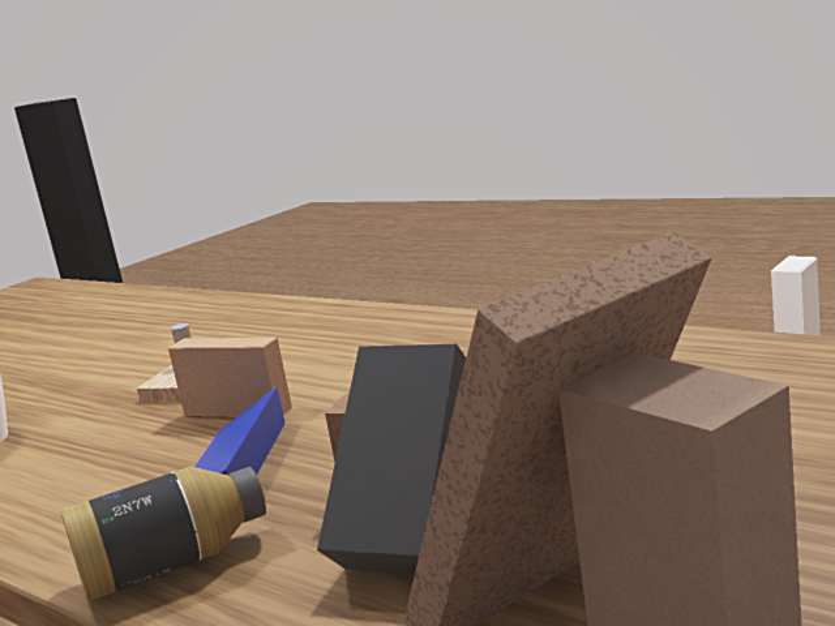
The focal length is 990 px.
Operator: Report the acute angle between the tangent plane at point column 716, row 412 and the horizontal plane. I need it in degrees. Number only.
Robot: 0
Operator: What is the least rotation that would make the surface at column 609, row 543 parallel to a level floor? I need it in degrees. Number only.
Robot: 90
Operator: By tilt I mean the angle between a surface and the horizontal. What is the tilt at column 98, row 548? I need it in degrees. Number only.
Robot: 66
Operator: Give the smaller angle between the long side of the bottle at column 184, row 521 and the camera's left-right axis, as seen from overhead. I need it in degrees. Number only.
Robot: 27
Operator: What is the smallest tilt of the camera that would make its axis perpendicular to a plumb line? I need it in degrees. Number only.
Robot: 17
